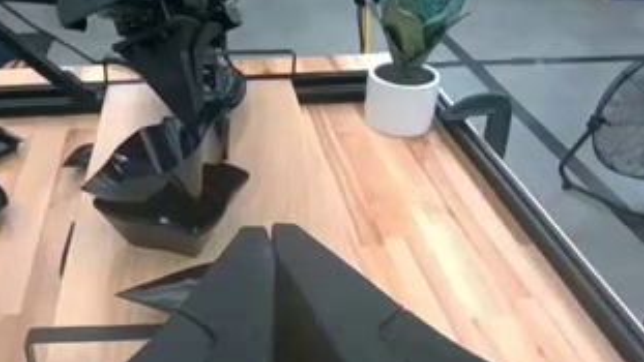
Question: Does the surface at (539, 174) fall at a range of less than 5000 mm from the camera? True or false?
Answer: true

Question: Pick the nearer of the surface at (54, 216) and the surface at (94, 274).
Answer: The surface at (94, 274) is the nearer one.

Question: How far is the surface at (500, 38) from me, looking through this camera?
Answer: 3646 mm, roughly.

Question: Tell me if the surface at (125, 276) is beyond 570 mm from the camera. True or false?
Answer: false

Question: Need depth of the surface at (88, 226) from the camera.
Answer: Roughly 477 mm from the viewpoint.

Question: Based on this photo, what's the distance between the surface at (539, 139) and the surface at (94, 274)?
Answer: I get 2522 mm.

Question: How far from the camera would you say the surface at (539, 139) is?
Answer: I'd say 2751 mm.

